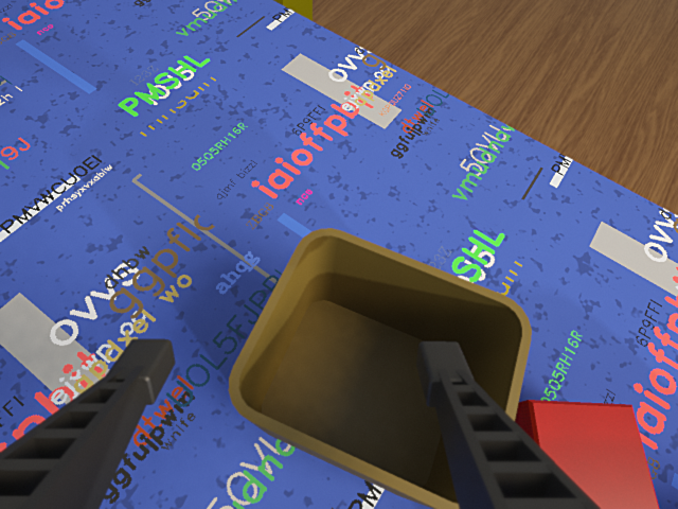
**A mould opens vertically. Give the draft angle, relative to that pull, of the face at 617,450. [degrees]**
approx. 90°

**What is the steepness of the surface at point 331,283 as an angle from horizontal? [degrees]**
approx. 90°

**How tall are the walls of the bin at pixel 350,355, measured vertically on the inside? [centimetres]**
approx. 6.8 centimetres

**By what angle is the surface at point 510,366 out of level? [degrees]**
approx. 90°

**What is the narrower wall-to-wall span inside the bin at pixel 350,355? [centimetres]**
approx. 6.4 centimetres

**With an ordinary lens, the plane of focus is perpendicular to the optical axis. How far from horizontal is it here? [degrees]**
approx. 27°

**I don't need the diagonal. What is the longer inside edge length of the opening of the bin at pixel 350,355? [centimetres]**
approx. 8.0 centimetres

